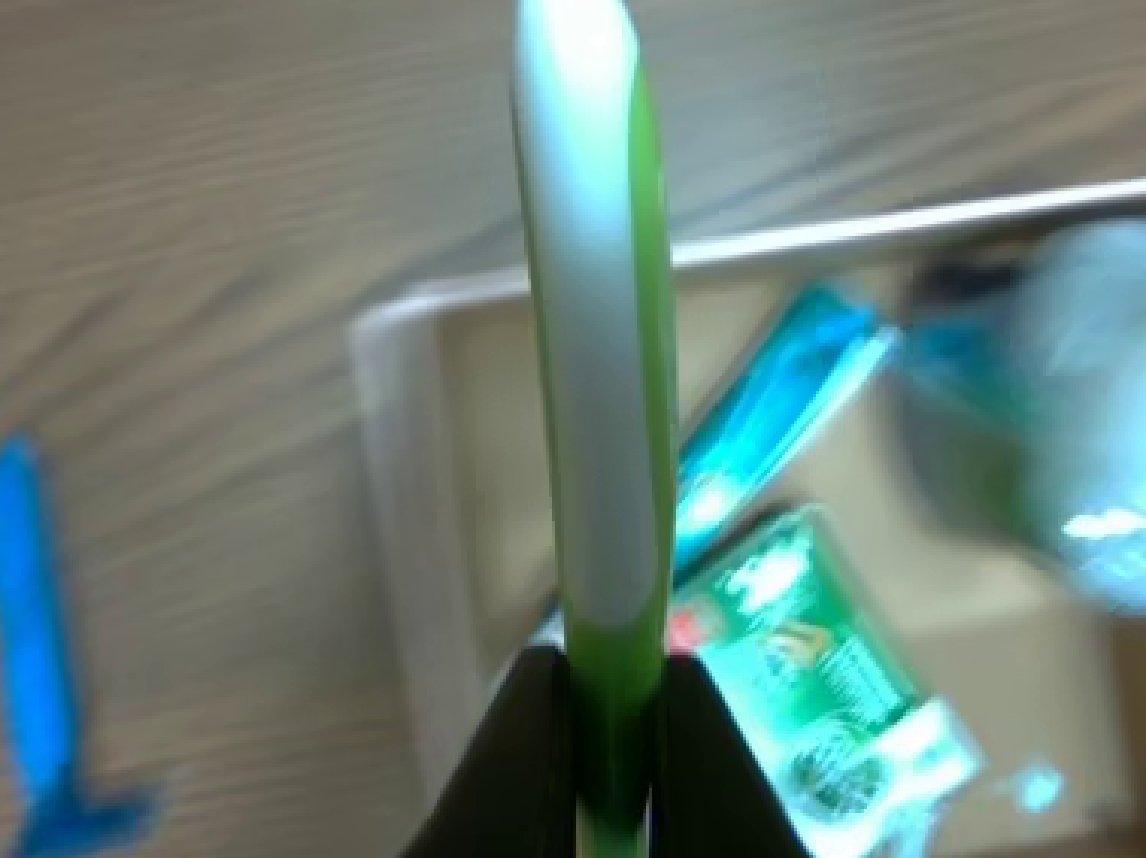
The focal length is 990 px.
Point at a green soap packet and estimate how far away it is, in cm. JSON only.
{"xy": [859, 744], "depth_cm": 26.6}
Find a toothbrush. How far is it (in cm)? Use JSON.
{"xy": [583, 113], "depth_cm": 6.6}
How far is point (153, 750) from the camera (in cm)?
28.6
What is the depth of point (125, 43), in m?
0.295
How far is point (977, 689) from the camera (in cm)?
29.9
